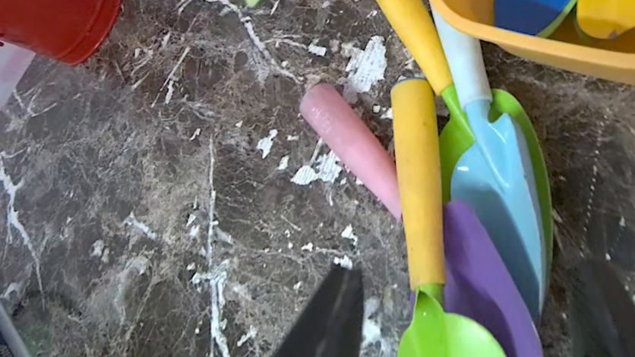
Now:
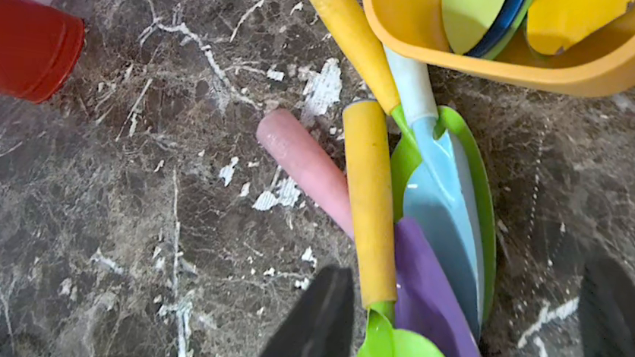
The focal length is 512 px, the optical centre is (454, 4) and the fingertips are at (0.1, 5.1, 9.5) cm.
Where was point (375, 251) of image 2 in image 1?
[425, 232]
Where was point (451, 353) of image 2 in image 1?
[506, 341]
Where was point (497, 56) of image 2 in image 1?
[550, 37]
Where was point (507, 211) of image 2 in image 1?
[562, 201]
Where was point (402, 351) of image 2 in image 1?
[452, 336]
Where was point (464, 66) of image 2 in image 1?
[532, 46]
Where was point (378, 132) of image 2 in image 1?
[428, 112]
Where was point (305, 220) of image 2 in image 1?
[346, 197]
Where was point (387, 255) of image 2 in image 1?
[436, 238]
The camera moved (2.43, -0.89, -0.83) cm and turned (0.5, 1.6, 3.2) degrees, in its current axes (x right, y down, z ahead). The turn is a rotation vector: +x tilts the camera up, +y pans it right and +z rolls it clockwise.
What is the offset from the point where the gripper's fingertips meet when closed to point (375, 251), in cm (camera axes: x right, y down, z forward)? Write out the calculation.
Match in image 1: (425, 232)
Lens distortion: small
With the camera's turn undone = (425, 232) rotated by (-0.5, -1.6, -3.2) degrees = (423, 239)
Shift in x = 423 - 375 = 48 px
Pixels from centre = 423 - 454 = -31 px
Depth = (focal length * move right - pixels from centre * move ahead) / shift = (512 * 2.43 - (-31) * (-0.83)) / 48 = (1244.16 - 25.73) / 48 = 1218.43 / 48 = 25.4 cm
Right of the camera ~ -3.9 cm
Down from the camera ~ 11.4 cm
From the fingertips = (right, down, depth) - fingertips = (-3.9, 11.4, 25.4) - (0.1, 5.1, 9.5) = (-4.0, 6.3, 15.9) cm
If I closed now, would that point be between the fingertips? no
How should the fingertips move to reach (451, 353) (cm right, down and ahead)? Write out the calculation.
Match in image 1: (506, 341)
Lens distortion: small
With the camera's turn undone = (506, 341) rotated by (-0.5, -1.6, -3.2) degrees = (511, 343)
Shift in x = 511 - 451 = 60 px
Pixels from centre = 511 - 454 = 57 px
Depth = (focal length * move right - pixels from centre * move ahead) / shift = (512 * 2.43 - 57 * (-0.83)) / 60 = (1244.16 - (-47.31)) / 60 = 1291.47 / 60 = 21.5 cm
Right of the camera ~ -0.1 cm
Down from the camera ~ 13.7 cm
From the fingertips = (right, down, depth) - fingertips = (-0.1, 13.7, 21.5) - (0.1, 5.1, 9.5) = (-0.2, 8.6, 12.0) cm
If I closed now, would that point be between the fingertips? no
